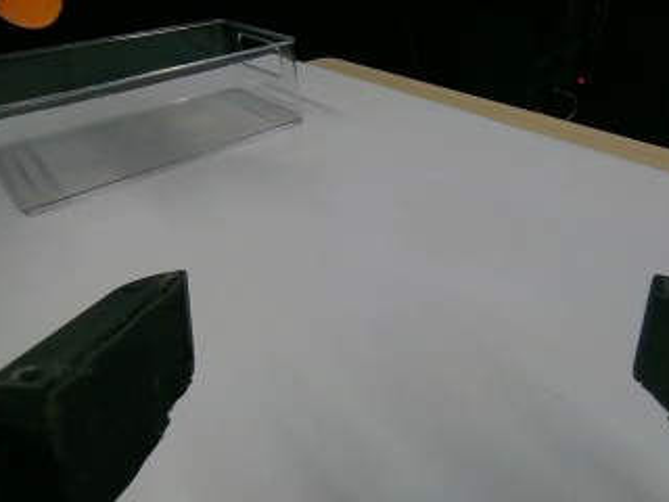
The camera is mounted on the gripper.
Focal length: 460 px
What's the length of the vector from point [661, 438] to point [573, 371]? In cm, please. My estimate is 4.1 cm.
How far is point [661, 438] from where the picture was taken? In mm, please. Roughly 169 mm from the viewpoint.
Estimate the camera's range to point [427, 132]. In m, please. It's 0.416 m away.
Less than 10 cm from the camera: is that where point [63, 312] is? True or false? False
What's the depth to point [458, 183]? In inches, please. Depth: 13.3 in.
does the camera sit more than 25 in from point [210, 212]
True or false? False
